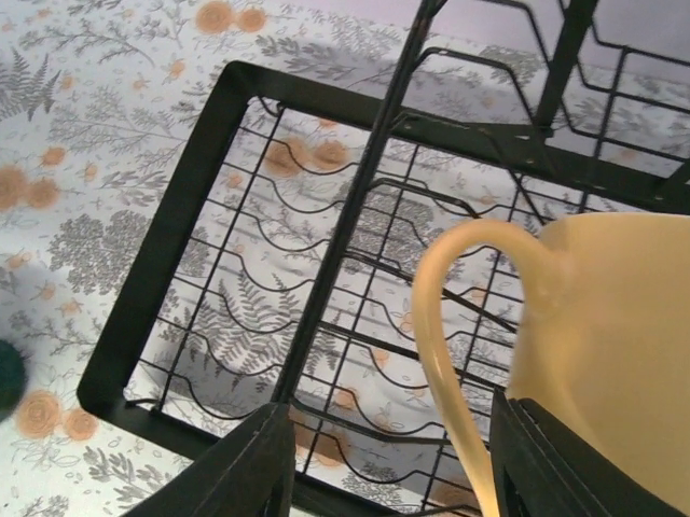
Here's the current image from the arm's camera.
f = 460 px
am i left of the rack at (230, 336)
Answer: no
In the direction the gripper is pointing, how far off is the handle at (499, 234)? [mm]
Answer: 33 millimetres
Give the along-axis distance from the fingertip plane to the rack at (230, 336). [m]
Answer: 0.25 metres
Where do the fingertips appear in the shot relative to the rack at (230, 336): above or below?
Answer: below
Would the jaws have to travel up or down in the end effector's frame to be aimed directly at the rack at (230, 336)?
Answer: down
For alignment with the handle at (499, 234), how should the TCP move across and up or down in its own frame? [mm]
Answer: right by 23 millimetres, up by 30 millimetres
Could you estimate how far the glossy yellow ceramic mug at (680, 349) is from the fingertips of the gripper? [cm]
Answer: 7 centimetres
